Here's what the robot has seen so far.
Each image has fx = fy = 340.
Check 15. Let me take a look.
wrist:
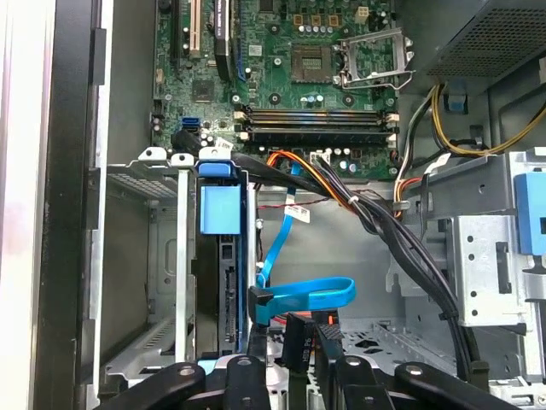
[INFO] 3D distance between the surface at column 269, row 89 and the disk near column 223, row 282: 223 millimeters
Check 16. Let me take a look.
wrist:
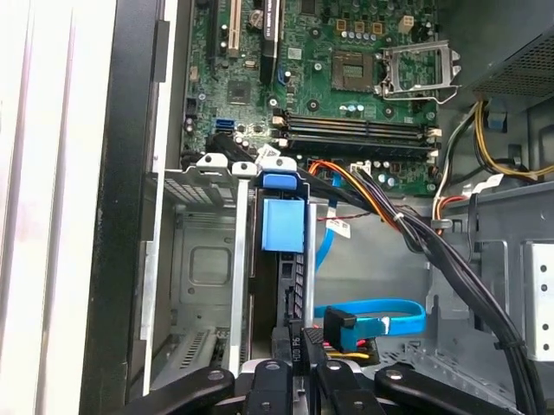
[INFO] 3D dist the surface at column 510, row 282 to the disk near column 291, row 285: 164 millimeters
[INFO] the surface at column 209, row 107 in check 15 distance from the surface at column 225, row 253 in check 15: 196 millimeters
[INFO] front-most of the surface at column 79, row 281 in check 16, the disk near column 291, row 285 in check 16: the disk near column 291, row 285 in check 16
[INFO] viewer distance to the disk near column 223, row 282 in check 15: 188 millimeters
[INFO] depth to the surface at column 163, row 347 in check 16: 252 millimeters
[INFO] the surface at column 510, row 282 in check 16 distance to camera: 234 millimeters
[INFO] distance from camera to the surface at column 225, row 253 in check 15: 189 millimeters
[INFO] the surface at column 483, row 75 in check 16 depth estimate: 286 millimeters
